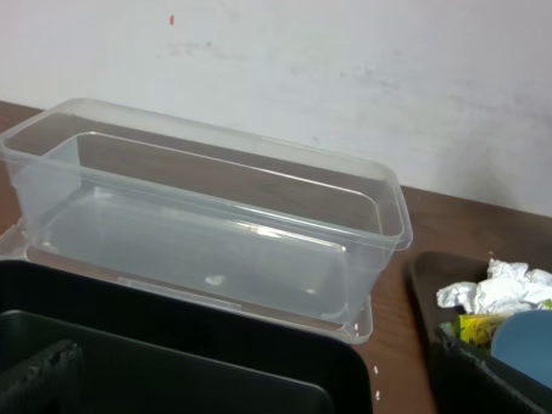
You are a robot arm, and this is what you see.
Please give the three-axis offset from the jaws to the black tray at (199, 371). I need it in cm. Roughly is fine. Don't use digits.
Left: four centimetres, down: fourteen centimetres, forward: thirteen centimetres.
